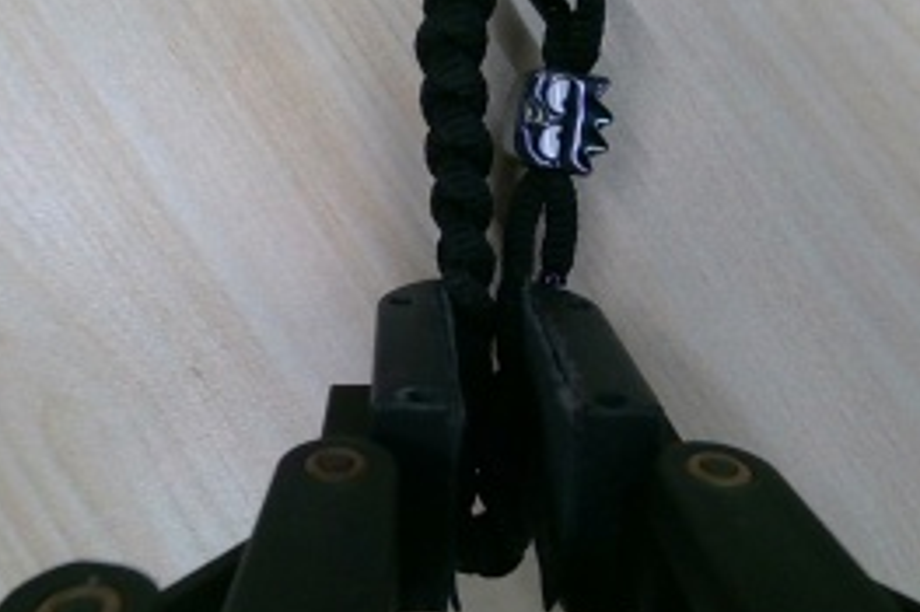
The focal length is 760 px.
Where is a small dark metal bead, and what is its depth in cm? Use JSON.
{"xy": [564, 124], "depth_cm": 8.9}
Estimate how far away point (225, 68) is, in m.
0.124
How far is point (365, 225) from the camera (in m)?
0.125
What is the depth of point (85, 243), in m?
0.126
